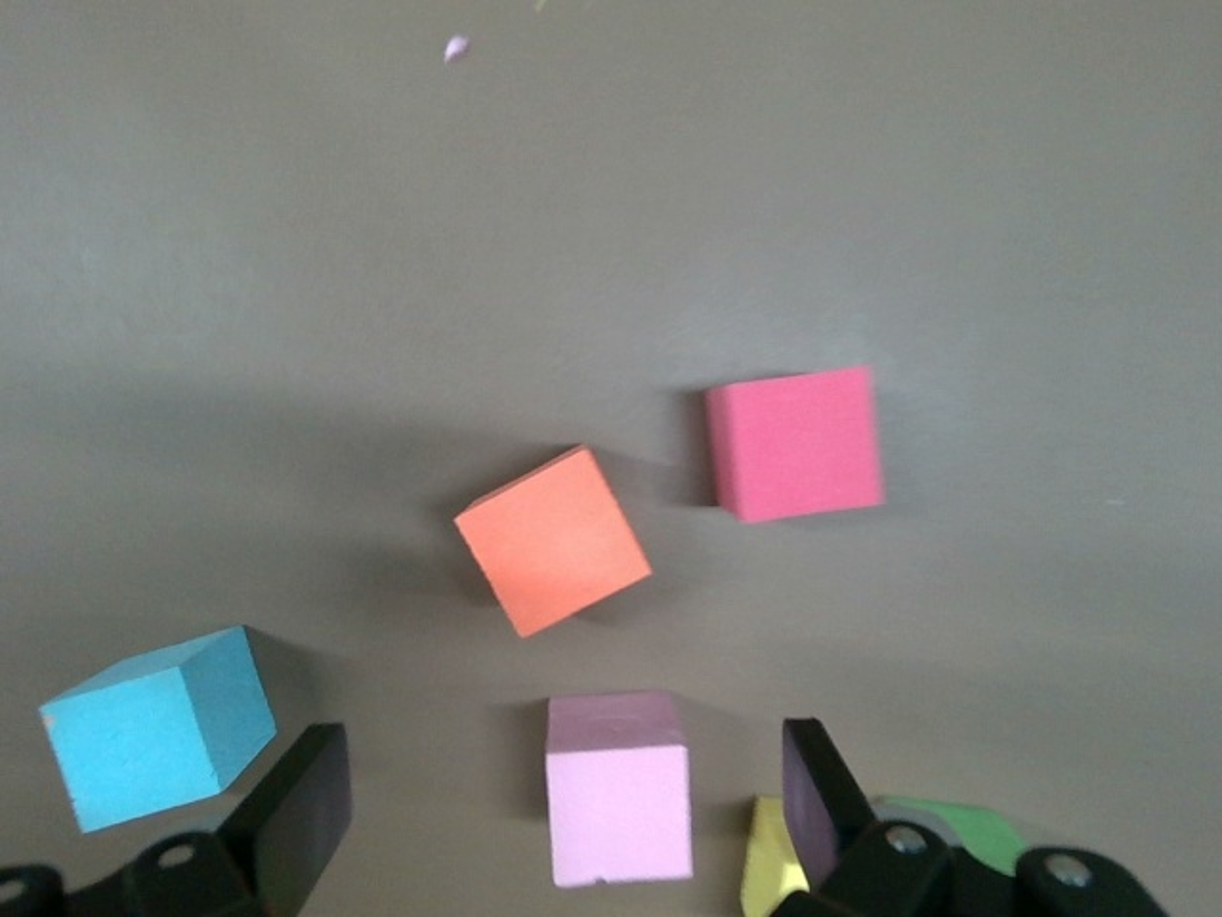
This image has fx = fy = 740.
Operator: Sweeping a vertical line from the image's left edge toward its right, would it reach the orange cube located at 554,539 before the blue cube located at 157,725?
Robot: no
Operator: Would choosing the orange cube located at 554,539 be an error if the request was for whichever of the orange cube located at 554,539 and the green cube located at 957,822 is further left in the image?
Robot: no
Operator: Which of the orange cube located at 554,539 or the blue cube located at 157,725 survives longer if the picture is cropped upward from its bottom?
Robot: the orange cube
Operator: Which side of the blue cube located at 157,725 needs a block so the red cube located at 795,442 can't slide sideways into it, left or right, from the camera's view?
Robot: right
Operator: If you scatter-plot the objects' pixel coordinates on matplotlib's default y-up axes without inverting them, which of the red cube located at 795,442 or the green cube located at 957,822 is plotted higher?
Robot: the green cube
Operator: If the image is covered over from the top downward, is the orange cube located at 554,539 hidden before the green cube located at 957,822?
Robot: yes
